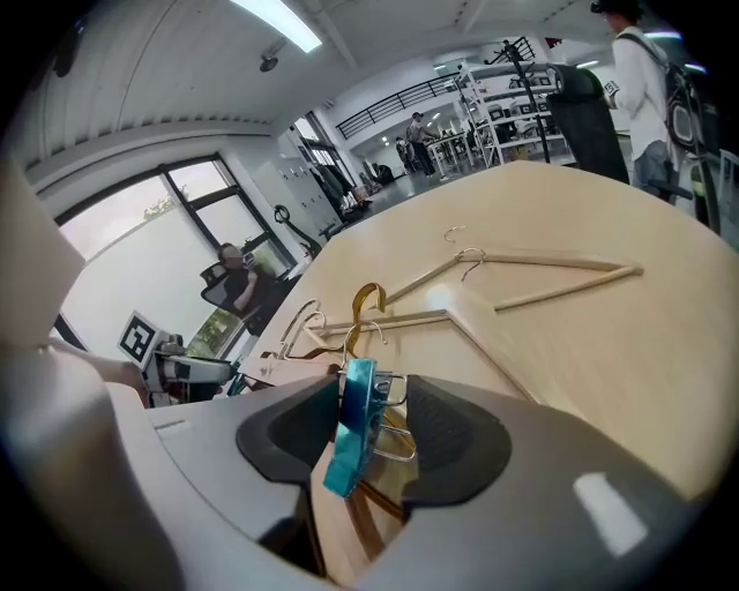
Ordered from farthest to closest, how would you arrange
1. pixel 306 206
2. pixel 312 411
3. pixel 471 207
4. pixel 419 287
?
1. pixel 306 206
2. pixel 471 207
3. pixel 419 287
4. pixel 312 411

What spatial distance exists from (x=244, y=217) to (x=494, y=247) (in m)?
2.910

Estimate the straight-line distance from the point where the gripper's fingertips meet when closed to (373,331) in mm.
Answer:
126

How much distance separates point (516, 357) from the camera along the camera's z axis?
116 mm

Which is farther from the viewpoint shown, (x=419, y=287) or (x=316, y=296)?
(x=316, y=296)

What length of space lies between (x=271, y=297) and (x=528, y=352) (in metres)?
1.540

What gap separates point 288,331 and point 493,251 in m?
0.406

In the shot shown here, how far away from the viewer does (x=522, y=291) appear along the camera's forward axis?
160 mm

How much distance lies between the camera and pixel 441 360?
6.24 inches

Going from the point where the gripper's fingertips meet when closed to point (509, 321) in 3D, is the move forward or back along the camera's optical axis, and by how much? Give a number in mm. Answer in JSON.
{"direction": "forward", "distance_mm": 38}

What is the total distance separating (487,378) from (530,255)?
0.173 metres

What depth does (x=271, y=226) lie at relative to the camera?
2.384m

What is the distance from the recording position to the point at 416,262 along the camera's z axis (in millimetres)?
317

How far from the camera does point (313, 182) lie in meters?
2.579

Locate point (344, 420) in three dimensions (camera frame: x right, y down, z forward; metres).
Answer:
(-0.015, 0.073, 0.086)

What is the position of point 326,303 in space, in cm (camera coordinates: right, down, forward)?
(-9.8, 2.1, 37.1)

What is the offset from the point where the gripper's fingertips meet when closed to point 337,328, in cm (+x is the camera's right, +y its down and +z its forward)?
(-4.3, -0.1, 14.9)

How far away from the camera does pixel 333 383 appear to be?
0.088 meters

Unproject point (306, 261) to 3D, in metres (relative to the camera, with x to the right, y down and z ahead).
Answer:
(-1.017, -0.507, 2.615)

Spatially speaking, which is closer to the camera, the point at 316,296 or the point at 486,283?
the point at 486,283

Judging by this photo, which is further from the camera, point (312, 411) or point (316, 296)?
point (316, 296)

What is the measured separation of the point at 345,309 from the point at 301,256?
267.7cm

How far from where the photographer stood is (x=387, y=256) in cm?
39.3

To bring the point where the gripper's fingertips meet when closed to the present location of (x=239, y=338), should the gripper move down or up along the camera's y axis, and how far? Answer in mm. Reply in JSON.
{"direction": "down", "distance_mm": 505}

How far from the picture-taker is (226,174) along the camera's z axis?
1.782 metres

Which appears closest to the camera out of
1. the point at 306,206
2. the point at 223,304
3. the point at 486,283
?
the point at 486,283

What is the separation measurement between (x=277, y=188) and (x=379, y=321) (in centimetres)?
262.1
